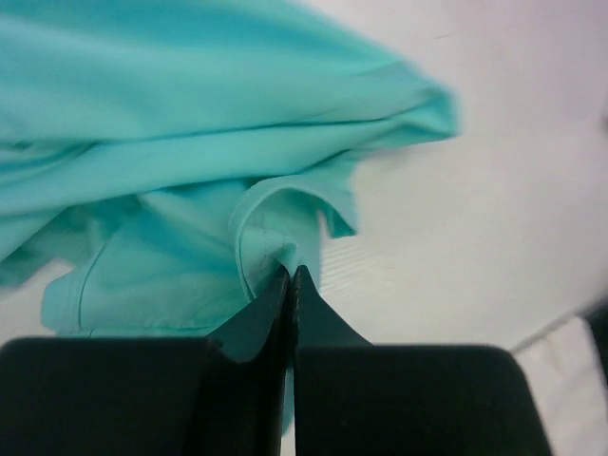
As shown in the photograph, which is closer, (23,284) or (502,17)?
(23,284)

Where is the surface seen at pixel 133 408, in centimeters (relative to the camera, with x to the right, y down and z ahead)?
(-1.5, 1.5, 3.1)

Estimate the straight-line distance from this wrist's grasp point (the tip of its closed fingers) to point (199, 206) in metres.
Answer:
0.087

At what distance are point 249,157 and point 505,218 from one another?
24.9 centimetres

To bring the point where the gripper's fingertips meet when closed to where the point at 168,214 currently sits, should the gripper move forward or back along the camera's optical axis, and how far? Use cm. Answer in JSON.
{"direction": "forward", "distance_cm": 4.9}

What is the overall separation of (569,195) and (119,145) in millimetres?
394

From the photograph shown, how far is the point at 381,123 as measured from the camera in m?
0.230

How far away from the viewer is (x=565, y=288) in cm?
35.3

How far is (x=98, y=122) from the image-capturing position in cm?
18.8

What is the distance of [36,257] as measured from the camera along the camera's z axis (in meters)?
0.208

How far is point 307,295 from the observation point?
4.36 inches

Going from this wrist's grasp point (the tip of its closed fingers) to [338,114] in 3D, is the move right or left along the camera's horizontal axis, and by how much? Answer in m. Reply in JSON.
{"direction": "right", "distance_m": 0.025}

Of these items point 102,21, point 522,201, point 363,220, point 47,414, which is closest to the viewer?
point 47,414

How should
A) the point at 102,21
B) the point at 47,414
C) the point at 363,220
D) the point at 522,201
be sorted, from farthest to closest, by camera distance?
the point at 522,201 > the point at 363,220 > the point at 102,21 > the point at 47,414

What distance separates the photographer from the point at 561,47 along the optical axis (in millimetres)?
368

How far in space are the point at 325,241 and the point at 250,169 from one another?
9.0 cm

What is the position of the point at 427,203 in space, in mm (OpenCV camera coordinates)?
(98, -23, 308)

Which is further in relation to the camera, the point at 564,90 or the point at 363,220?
the point at 564,90

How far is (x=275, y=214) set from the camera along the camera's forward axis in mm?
211

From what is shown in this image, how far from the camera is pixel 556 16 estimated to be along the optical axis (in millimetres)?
368

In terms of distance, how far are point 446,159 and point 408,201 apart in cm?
5.4

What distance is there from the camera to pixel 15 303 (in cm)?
21.2

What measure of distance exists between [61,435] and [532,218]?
39.0cm

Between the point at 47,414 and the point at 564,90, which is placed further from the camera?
the point at 564,90

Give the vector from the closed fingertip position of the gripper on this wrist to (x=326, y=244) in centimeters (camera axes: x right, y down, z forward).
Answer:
(2.0, -1.4, 12.9)

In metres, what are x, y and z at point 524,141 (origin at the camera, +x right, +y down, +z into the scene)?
(0.203, -0.085, 0.346)

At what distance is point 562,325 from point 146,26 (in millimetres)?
410
